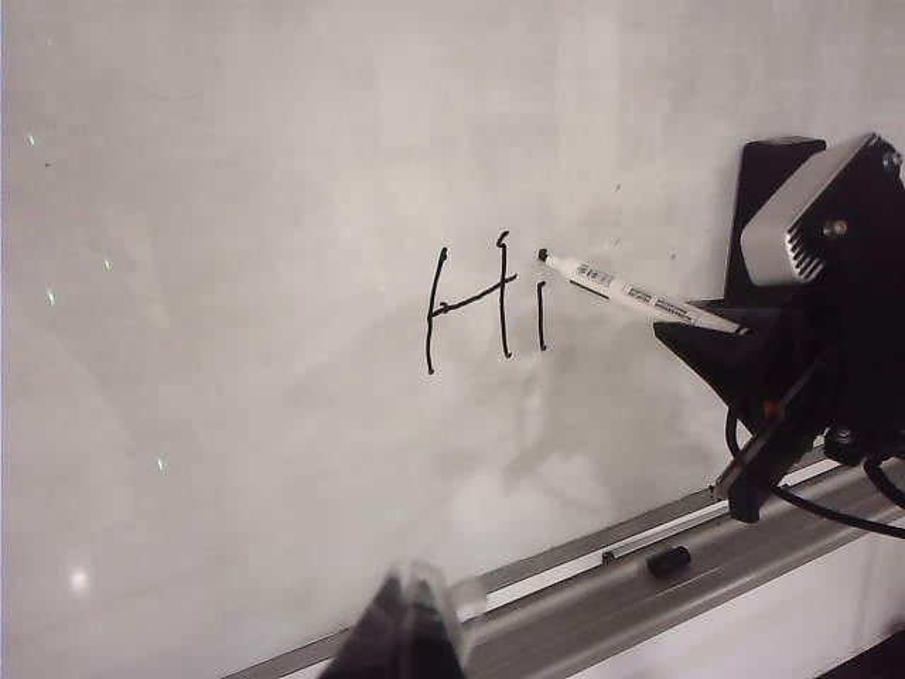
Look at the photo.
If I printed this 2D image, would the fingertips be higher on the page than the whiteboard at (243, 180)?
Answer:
No.
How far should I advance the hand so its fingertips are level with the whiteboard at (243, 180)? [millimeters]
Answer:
Still 240 mm.
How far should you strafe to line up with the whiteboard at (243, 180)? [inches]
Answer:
Maybe 3.9 in left.
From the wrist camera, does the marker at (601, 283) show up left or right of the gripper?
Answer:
It's right for the marker at (601, 283).
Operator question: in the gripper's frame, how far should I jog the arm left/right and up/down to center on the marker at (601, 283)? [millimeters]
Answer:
Go 84 mm right and 68 mm down.
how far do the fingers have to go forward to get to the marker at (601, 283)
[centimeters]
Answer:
Roughly 27.0 cm.
